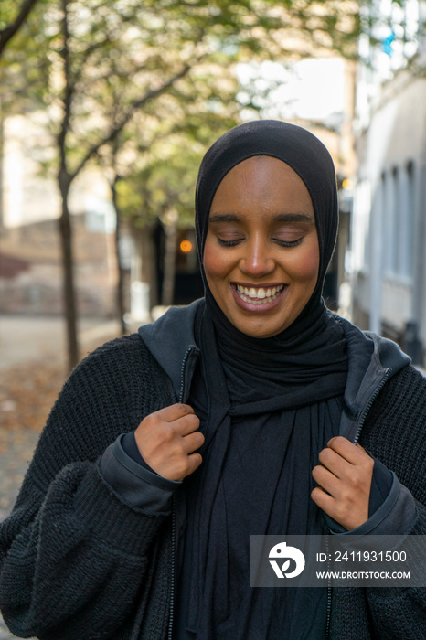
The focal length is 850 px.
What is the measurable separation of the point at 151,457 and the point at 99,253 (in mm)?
23989

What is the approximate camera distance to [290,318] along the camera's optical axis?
1848mm

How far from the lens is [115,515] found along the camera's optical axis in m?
1.72

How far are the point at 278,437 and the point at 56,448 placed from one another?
500 millimetres

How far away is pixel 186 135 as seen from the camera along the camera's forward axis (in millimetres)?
14453

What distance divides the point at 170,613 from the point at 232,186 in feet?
2.96

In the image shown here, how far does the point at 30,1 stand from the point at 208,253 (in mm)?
4974

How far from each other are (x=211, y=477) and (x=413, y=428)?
0.46 meters

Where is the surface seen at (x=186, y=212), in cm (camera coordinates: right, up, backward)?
(-75, 299, -2370)

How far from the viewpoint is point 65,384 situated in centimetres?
197

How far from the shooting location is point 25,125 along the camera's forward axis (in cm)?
2186

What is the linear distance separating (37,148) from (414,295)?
821cm

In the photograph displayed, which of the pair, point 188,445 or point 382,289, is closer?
point 188,445

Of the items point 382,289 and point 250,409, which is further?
point 382,289

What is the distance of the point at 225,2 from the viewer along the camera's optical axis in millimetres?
8586

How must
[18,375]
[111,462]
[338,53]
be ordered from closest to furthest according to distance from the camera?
[111,462]
[338,53]
[18,375]

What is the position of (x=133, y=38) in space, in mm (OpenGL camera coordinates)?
(-1040, 3696, -11188)

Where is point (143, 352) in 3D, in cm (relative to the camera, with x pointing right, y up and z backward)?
(-16, -8, -197)

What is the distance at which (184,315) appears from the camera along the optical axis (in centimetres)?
202

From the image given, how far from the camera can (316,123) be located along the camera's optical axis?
39.6ft

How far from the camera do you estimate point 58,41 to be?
10.0m

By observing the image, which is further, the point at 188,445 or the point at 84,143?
the point at 84,143

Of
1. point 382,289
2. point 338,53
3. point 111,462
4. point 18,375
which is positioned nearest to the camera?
point 111,462
